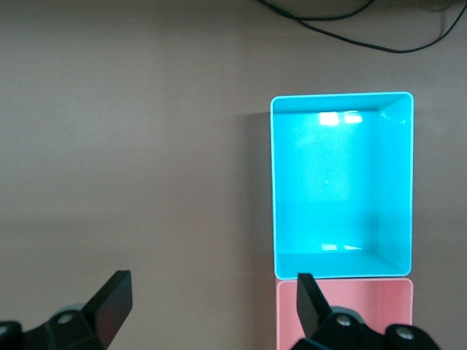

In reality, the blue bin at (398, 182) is 25 cm wide.
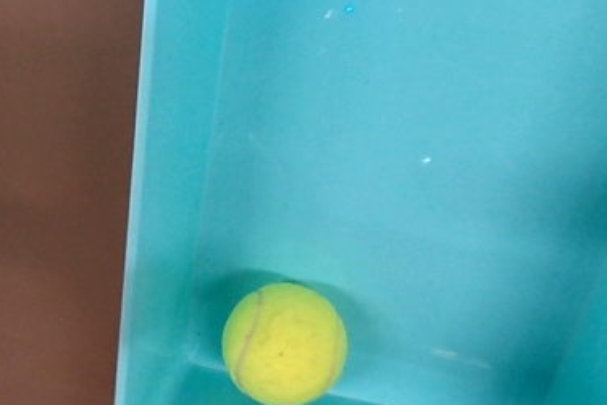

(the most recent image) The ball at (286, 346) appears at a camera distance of 31 cm.
